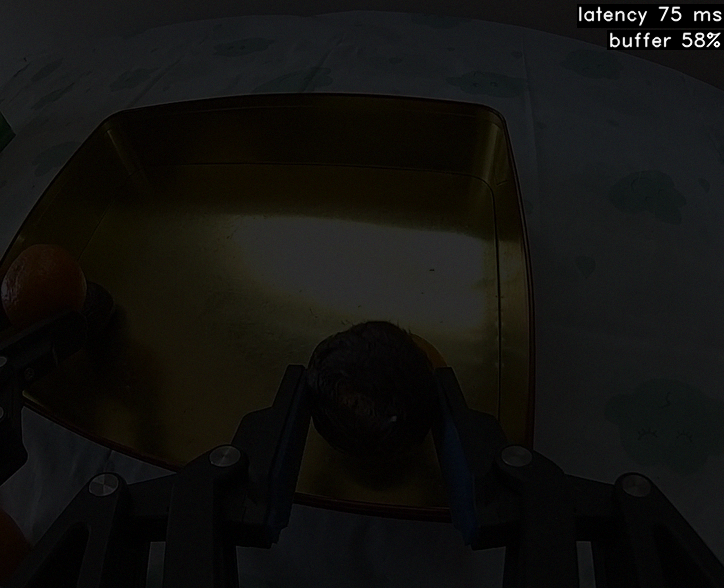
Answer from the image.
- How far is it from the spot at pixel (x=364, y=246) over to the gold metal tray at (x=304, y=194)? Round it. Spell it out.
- Five centimetres.
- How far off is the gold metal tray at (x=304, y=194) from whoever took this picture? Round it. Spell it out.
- Twenty-two centimetres.
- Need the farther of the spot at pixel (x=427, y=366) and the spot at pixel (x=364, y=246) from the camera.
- The spot at pixel (x=364, y=246).
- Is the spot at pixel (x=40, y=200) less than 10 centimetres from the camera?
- No.
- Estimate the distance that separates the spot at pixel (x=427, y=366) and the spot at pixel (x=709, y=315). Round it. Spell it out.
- Seventeen centimetres.
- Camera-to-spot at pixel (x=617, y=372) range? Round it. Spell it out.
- Fifteen centimetres.
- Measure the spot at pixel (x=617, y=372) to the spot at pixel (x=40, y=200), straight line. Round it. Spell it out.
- Thirty centimetres.
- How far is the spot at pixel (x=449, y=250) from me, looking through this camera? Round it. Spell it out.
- Nineteen centimetres.
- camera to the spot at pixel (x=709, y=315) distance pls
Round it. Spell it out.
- Sixteen centimetres.
